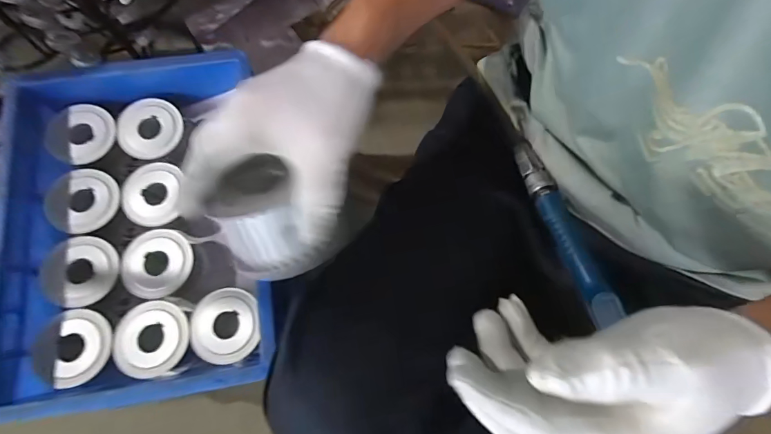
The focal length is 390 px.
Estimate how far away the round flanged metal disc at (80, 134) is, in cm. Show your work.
Edge pixels: (45, 134), (116, 134)
Real size ~ 9.3 cm
Size in pixels = 116 - 45 = 71 px
Distance = focal length * real size / size in pixels = 390 * 9.3 / 71 = 51.1 cm
